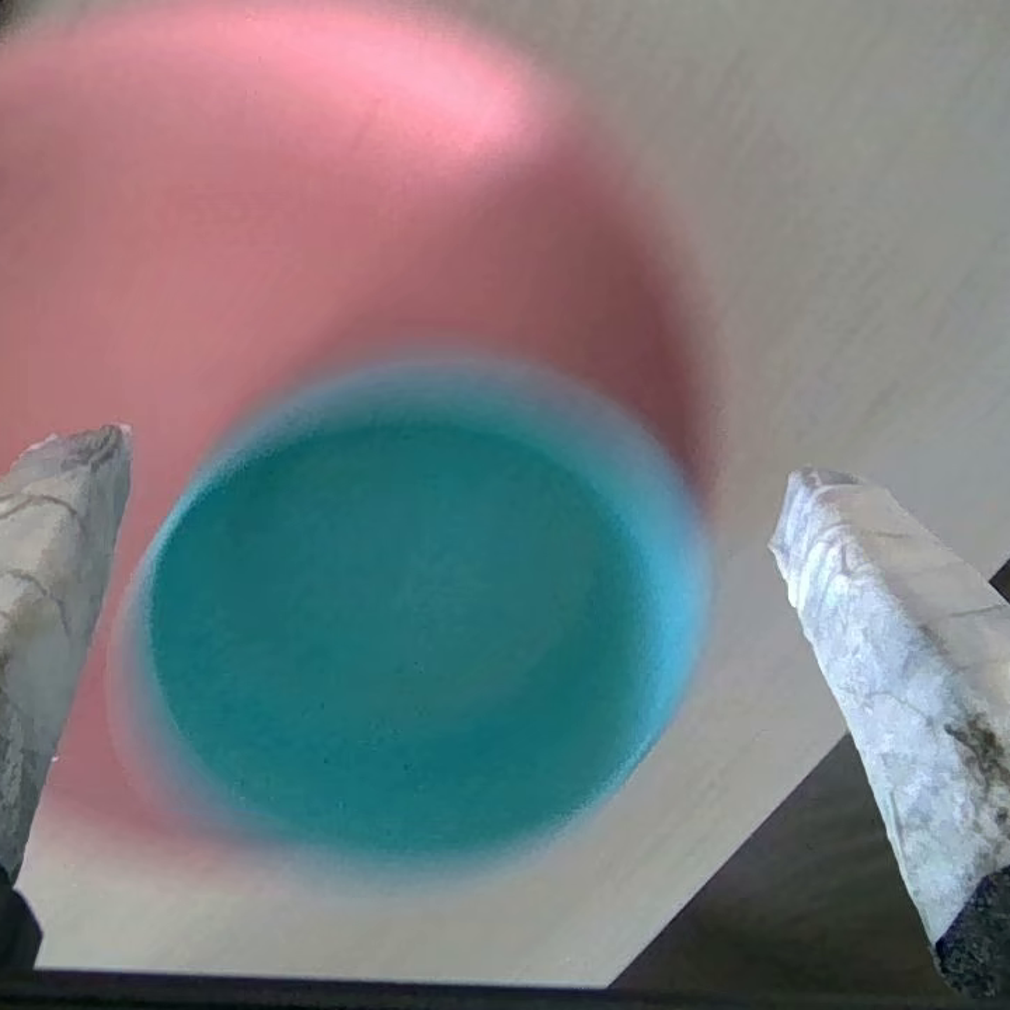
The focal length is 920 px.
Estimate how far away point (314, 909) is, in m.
0.28
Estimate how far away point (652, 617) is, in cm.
22.3
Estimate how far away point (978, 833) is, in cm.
8.2
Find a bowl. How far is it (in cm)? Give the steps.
Location: (413, 633)
Edges: (418, 368), (418, 862)
Apparent span = 862 − 368 = 494 px
True span ≈ 11.4 cm
Depth = focal length × true span ÷ apparent span = 920 × 11.4 ÷ 494 = 21.2 cm
